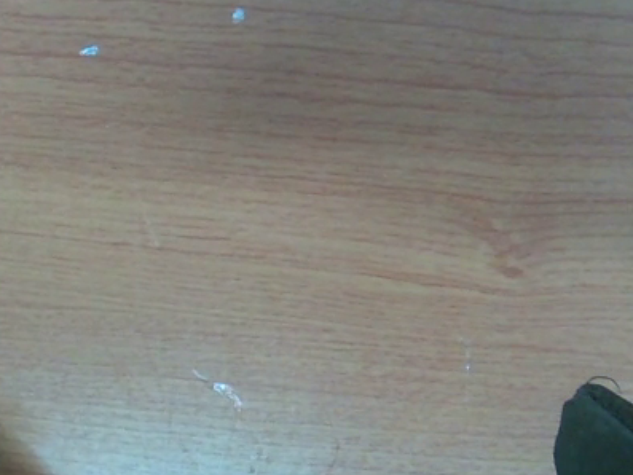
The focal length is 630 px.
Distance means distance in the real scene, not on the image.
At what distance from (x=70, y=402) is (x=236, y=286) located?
50 millimetres

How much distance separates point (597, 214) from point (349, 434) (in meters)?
0.071

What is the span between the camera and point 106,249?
14.2 centimetres

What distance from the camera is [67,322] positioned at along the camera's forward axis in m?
0.145

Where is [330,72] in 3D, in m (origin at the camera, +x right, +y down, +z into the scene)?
(0.003, -0.036, 0.135)

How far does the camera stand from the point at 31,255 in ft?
0.472

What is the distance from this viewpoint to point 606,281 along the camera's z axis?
0.447ft

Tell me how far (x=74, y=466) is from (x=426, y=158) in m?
0.110

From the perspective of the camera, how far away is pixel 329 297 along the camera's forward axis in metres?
0.140

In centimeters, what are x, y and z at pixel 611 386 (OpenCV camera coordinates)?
(6.1, 3.1, 13.9)

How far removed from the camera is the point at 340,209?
0.453ft

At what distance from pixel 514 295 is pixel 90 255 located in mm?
95

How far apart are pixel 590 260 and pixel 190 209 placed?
86 millimetres

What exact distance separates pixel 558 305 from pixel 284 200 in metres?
0.062

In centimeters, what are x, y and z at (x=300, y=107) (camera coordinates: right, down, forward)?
(-0.4, -2.9, 13.6)

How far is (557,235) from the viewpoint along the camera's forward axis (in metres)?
0.136

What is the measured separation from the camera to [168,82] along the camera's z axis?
0.449 feet

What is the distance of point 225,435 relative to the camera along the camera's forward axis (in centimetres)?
14.6
